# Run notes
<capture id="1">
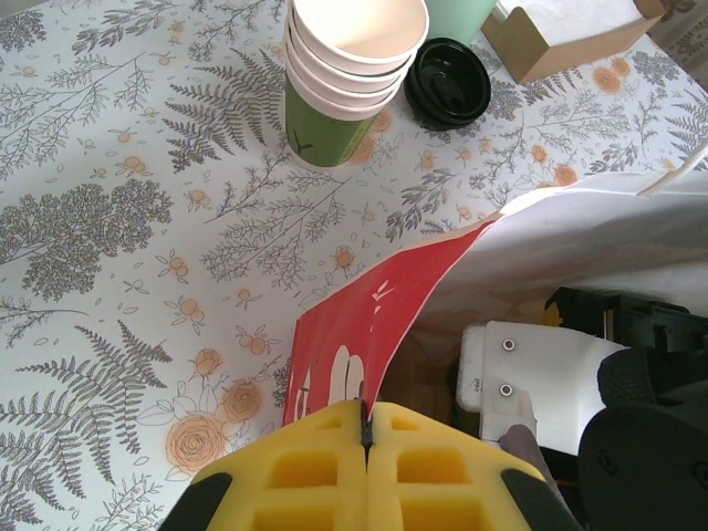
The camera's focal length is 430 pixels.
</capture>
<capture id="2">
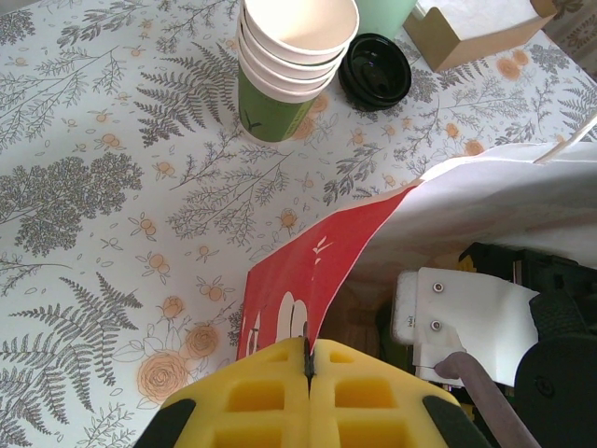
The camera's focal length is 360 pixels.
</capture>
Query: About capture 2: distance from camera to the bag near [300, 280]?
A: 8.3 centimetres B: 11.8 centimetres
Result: B
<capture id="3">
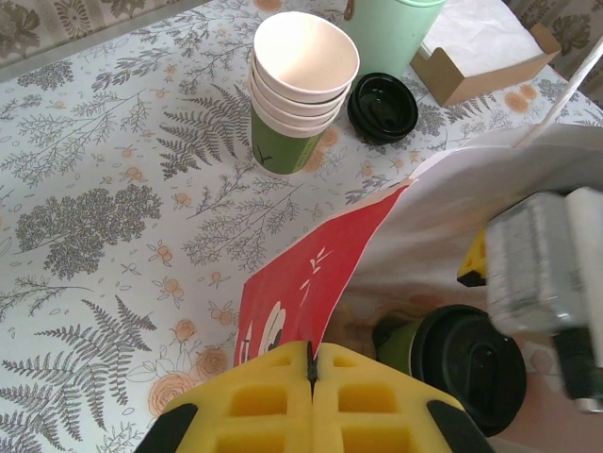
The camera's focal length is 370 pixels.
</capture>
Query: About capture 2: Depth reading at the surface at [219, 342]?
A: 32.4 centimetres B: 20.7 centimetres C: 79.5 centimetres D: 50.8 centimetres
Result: A
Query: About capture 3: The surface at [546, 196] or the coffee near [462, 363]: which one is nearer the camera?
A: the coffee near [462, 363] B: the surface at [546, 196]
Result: B
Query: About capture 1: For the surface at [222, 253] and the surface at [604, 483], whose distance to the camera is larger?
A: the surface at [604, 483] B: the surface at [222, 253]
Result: B
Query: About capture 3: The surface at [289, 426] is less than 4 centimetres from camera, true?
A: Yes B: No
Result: B
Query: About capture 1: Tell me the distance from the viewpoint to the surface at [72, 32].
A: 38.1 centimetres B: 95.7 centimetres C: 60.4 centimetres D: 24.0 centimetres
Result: A
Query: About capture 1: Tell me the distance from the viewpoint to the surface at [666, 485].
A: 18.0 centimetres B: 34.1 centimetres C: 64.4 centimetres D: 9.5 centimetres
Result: D
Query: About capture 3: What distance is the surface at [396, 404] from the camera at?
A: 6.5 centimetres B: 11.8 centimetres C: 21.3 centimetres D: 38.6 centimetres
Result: A
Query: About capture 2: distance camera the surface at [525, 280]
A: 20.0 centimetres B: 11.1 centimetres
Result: A
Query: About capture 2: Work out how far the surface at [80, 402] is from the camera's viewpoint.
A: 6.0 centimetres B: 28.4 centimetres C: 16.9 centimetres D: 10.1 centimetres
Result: B
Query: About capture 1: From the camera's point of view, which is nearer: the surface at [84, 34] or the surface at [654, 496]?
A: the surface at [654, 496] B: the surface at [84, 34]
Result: A
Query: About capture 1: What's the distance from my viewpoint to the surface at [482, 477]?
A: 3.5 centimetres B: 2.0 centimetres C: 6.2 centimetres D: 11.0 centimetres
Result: C
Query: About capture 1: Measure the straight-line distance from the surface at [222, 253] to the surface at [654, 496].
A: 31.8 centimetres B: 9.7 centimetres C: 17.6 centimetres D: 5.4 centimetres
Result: A
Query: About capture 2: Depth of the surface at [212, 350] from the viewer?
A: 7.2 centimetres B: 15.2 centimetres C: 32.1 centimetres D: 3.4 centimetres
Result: C
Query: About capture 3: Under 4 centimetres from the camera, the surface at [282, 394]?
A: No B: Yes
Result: A
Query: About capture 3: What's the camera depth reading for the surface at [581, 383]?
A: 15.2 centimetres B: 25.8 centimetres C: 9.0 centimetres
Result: C
